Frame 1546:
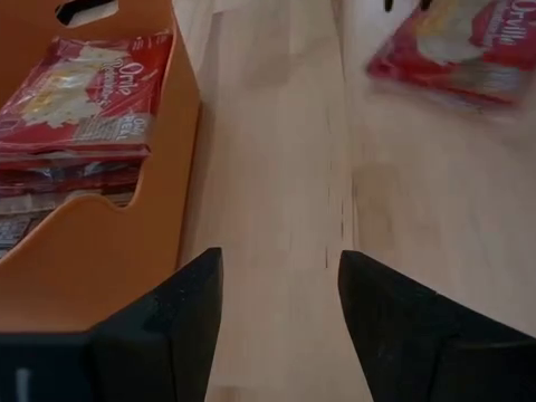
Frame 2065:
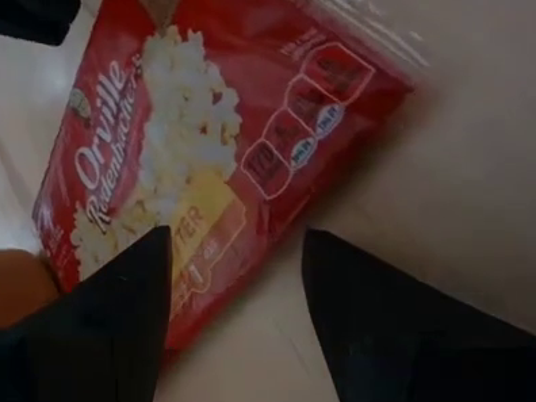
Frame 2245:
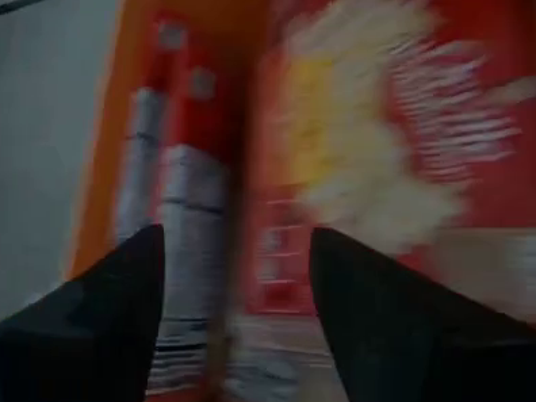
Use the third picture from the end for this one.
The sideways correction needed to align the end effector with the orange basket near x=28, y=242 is 92 millimetres left.
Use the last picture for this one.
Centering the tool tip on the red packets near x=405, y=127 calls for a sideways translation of 57 millimetres right.
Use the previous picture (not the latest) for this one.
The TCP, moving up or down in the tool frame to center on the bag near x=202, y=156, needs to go 18 millimetres up.
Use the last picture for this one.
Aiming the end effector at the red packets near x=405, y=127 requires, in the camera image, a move up.
